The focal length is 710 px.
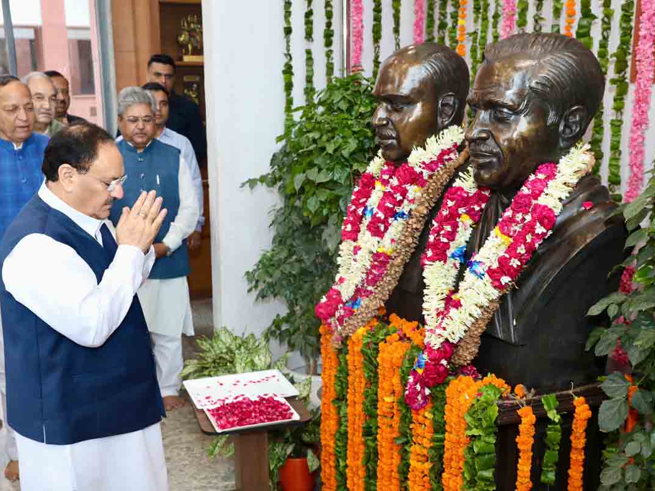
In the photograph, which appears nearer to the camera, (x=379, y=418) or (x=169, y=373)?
(x=379, y=418)

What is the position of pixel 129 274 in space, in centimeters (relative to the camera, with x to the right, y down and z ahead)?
(-60, 9, 214)

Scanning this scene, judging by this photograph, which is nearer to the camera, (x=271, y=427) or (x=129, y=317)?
(x=129, y=317)

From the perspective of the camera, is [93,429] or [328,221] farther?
[328,221]

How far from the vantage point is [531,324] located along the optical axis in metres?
2.12

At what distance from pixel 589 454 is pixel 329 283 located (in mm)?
1881

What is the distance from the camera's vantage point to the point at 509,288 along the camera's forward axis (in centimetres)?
213

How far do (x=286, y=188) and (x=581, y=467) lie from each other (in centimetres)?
217

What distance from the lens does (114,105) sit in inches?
315

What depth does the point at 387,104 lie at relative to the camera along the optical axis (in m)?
2.73

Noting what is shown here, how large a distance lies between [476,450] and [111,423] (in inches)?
45.0

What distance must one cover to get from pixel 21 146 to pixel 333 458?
2140 mm

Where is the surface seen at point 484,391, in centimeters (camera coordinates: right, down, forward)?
(46, 43, 209)

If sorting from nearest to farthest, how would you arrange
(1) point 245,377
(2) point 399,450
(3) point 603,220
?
(3) point 603,220 → (2) point 399,450 → (1) point 245,377

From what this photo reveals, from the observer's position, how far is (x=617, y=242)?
6.89ft

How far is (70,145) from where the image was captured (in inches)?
84.7

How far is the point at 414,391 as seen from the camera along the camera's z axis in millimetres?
2262

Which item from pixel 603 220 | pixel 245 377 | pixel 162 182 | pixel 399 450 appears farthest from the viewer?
pixel 162 182

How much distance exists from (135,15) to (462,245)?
5.90 m

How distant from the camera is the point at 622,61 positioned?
9.16ft

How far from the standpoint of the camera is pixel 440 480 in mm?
2316

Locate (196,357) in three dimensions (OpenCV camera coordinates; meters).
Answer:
(-0.98, 0.84, 5.26)

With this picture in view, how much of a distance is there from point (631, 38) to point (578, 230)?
1.15 meters
